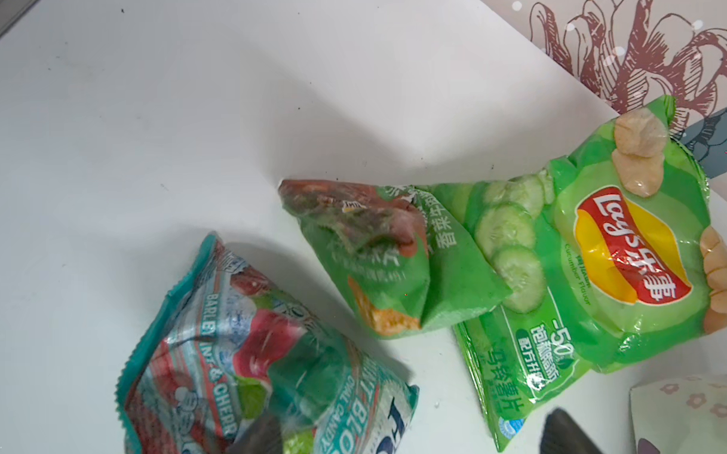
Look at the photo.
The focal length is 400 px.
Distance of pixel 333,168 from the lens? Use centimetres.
27.5 centimetres

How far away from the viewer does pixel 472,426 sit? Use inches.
10.7 inches

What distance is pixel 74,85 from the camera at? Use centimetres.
23.4 centimetres

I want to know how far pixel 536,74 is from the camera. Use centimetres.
36.4 centimetres

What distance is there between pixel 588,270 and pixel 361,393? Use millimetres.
160 millimetres

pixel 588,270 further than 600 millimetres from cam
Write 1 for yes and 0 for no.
0

